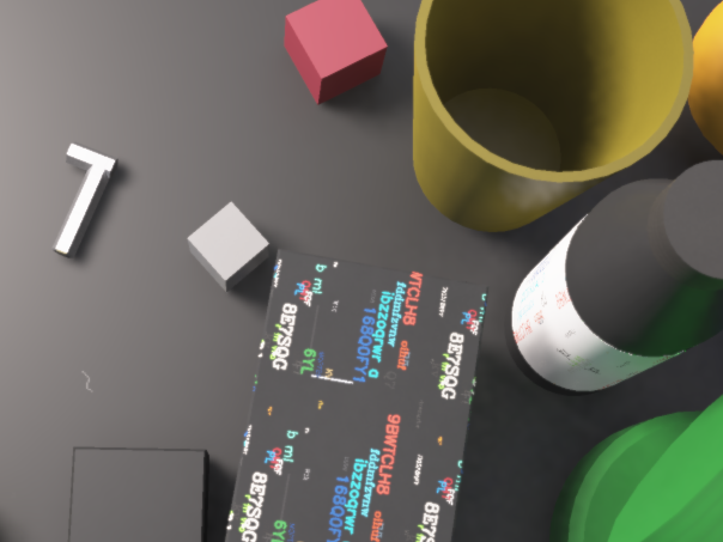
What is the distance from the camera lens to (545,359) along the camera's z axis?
16.44 inches

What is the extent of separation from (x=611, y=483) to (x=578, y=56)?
0.469ft

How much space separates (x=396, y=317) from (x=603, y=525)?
101mm

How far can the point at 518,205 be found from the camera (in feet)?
1.314

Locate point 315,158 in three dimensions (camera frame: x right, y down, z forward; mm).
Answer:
(-17, -41, 463)

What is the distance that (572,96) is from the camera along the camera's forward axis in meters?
0.446

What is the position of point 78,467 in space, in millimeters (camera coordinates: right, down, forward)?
(-91, 63, 401)

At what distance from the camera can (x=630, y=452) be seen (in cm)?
41.3

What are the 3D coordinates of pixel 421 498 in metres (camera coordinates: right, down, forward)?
(0.017, 0.066, 0.364)

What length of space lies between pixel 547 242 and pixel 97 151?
167 mm

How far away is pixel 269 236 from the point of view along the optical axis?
45.5 cm

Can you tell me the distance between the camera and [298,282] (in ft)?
1.229

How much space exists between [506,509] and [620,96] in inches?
5.77

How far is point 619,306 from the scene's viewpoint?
1.119ft

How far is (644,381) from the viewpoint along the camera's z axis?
454mm

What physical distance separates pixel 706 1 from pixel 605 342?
0.188 meters

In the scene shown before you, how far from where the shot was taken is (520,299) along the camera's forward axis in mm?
430
